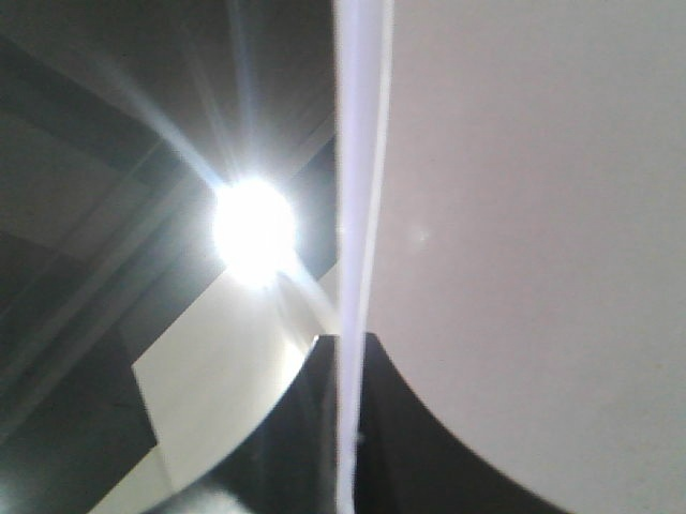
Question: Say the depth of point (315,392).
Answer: approx. 0.09 m

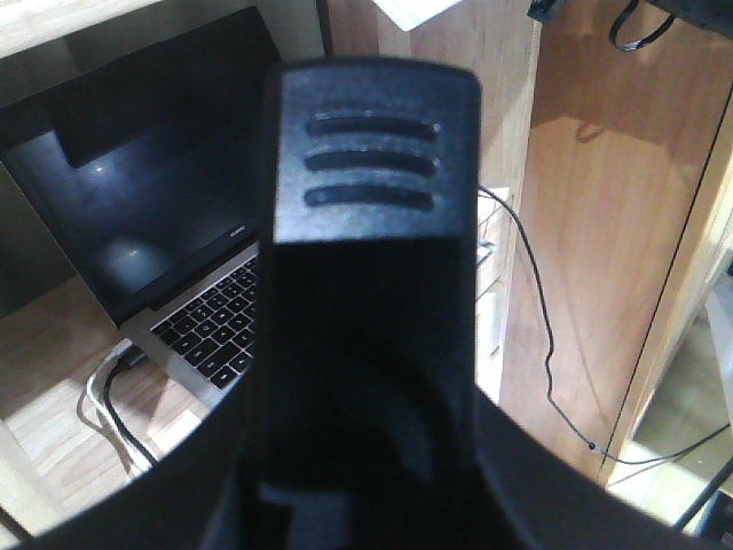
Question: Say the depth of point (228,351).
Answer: approx. 0.49 m

